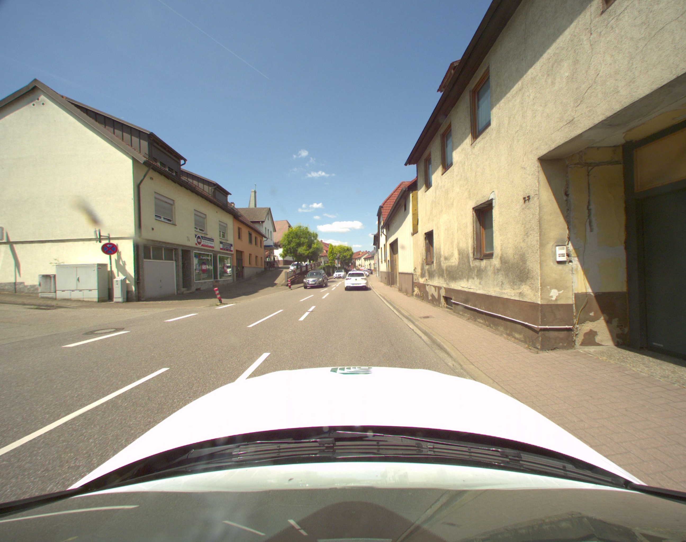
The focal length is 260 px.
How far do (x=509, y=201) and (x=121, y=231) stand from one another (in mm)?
16083

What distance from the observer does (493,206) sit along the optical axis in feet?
17.5

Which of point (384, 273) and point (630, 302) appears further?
point (384, 273)

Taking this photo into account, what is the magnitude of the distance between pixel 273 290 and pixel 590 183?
67.2 ft

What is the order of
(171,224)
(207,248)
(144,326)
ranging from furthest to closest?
(207,248) > (171,224) > (144,326)

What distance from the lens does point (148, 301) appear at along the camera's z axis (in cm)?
1338

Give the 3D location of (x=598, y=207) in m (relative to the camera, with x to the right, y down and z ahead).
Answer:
(4.02, -0.98, 4.12)

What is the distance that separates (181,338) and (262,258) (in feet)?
113

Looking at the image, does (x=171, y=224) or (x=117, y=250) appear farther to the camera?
(x=171, y=224)

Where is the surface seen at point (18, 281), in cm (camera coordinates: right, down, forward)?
(-1642, 61, 1281)

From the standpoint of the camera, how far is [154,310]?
36.7 ft

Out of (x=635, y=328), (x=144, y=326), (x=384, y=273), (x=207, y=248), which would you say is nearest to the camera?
(x=635, y=328)

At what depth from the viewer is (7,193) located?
12.8m

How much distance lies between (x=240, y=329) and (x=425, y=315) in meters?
5.19

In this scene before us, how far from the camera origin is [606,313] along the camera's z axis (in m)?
4.10

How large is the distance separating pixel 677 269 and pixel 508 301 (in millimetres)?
2070

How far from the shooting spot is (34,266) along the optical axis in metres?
12.8

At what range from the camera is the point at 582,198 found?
4144 millimetres

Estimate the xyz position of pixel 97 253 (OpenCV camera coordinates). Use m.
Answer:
(-12.33, -0.77, 12.63)

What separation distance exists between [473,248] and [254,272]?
101ft

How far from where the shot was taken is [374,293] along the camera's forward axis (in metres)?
16.6

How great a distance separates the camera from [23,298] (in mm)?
12030

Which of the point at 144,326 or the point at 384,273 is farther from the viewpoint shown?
the point at 384,273
